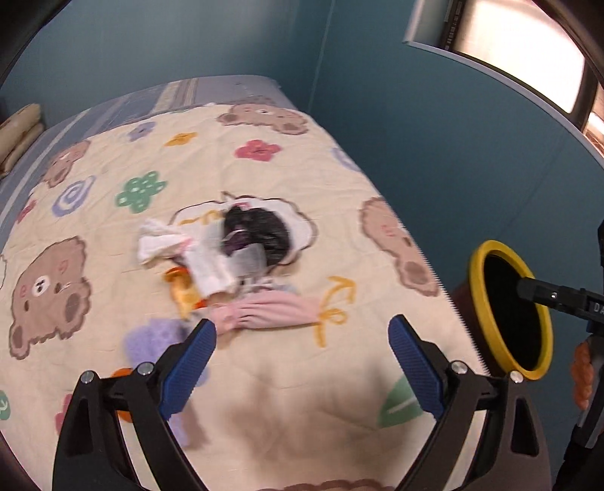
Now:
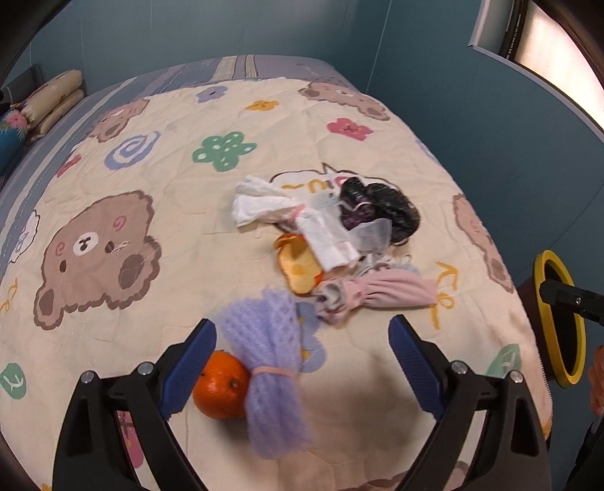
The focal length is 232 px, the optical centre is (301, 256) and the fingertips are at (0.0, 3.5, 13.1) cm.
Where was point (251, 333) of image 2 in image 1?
[140, 354]
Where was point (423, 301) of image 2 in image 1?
[299, 320]
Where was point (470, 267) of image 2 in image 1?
[374, 277]
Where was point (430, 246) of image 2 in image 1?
[325, 260]
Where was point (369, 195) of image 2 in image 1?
[245, 221]
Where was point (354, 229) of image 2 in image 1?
[233, 256]
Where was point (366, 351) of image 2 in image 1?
[245, 369]
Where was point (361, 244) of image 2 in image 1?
[239, 270]
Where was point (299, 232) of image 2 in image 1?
[187, 264]
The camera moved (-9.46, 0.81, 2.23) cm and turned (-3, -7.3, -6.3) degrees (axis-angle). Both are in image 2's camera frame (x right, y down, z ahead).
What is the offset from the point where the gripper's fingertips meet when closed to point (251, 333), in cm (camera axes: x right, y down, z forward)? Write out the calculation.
Same point in image 1: (140, 354)
Lens distortion: too large to triangulate
Depth by eye ≈ 15.7 cm
Right of the camera ≈ -3.6 cm
Down from the camera ≈ 5.5 cm
Offset = (right, down, depth) - fingertips = (-3.6, 5.5, 15.7) - (0.0, 3.5, 13.1) = (-3.6, 2.0, 2.6) cm
Would the fingertips close on that exact spot? no
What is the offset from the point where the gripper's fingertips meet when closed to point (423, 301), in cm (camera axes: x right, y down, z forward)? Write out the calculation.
Same point in image 1: (299, 320)
Lens distortion: too large to triangulate
Depth by eye ≈ 19.6 cm
Right of the camera ≈ 11.6 cm
Down from the camera ≈ 4.2 cm
Offset = (right, down, depth) - fingertips = (11.6, 4.2, 19.6) - (0.0, 3.5, 13.1) = (11.6, 0.7, 6.5) cm
Would the fingertips close on that exact spot? no
